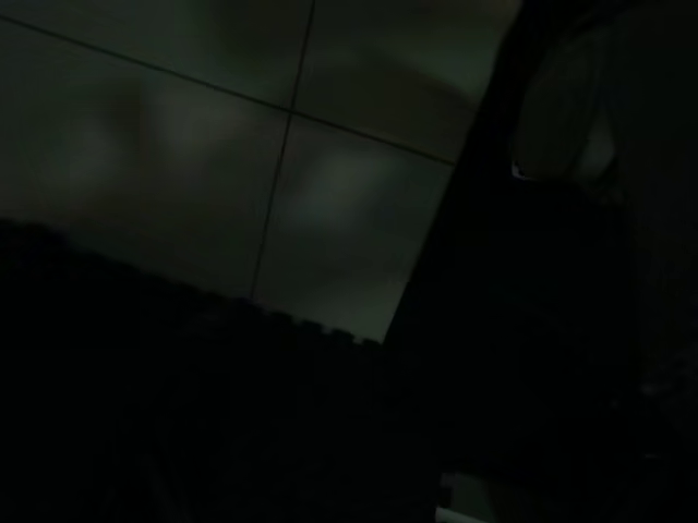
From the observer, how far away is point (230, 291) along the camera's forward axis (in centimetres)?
65.2

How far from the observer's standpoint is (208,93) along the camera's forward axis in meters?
0.54

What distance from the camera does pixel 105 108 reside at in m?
0.56

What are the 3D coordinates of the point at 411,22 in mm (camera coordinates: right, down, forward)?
(59, -258, 477)

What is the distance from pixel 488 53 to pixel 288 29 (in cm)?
22.2

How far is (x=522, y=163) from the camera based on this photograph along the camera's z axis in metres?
0.53

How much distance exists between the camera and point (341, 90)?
518 mm

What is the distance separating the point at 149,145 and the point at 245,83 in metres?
0.16

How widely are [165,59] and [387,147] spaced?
28.7 cm

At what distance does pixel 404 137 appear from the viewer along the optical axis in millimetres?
533

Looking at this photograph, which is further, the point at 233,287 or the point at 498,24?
the point at 233,287

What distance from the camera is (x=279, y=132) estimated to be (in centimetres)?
55.2

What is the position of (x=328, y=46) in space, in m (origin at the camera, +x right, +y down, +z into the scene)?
(-0.031, -0.242, 0.499)

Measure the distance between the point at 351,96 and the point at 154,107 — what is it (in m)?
0.25

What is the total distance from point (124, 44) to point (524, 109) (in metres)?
0.47

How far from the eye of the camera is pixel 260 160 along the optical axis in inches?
22.46

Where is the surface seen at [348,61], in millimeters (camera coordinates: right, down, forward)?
(-9, -227, 503)

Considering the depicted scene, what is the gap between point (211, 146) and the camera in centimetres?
57.0

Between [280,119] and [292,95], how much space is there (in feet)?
0.11
